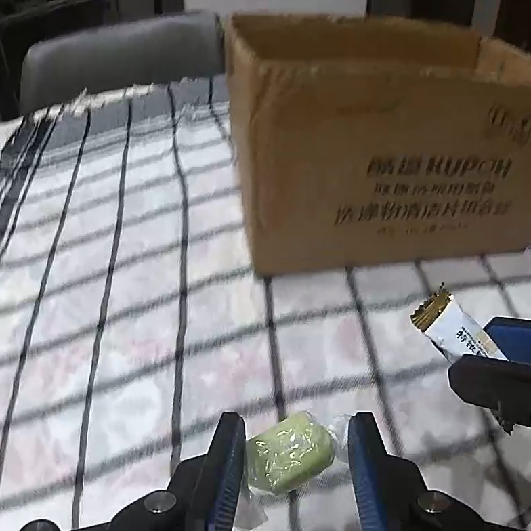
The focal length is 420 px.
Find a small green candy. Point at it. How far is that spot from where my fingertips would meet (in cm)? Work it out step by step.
Where the fingertips would meet: pixel (295, 428), depth ≈ 13.1 cm
Small green candy: pixel (289, 460), depth ≈ 11.1 cm
Ahead = object depth − fingertip depth = 11.1 − 13.1 = -2.0 cm
Right of the fingertips ≈ -0.1 cm
Down from the fingertips ≈ 0.4 cm
Distance = √(ahead² + right² + down²) = √((-2.0)² + (-0.1)² + 0.4²) = 2.0 cm
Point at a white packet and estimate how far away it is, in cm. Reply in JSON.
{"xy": [450, 327], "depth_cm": 14.2}
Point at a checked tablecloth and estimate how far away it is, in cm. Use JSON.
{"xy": [98, 293], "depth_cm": 27.9}
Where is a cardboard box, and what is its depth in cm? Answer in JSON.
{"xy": [396, 144], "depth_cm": 21.5}
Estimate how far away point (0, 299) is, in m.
0.274
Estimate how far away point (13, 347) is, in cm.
24.6
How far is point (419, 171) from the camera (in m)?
0.234
